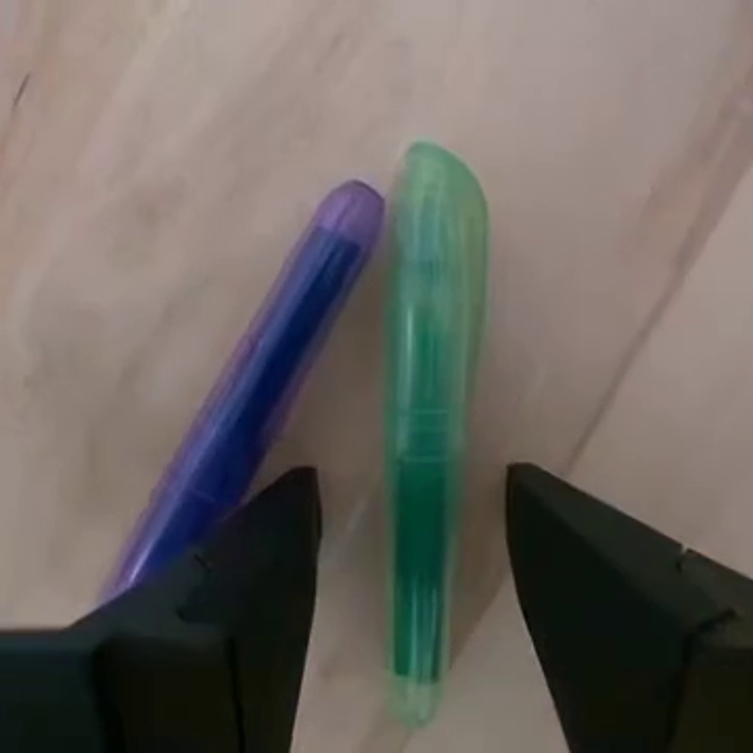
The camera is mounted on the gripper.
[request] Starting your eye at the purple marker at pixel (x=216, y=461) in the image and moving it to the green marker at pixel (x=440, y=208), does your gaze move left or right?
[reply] Right
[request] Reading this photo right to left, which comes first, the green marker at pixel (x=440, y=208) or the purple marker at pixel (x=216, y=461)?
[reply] The green marker
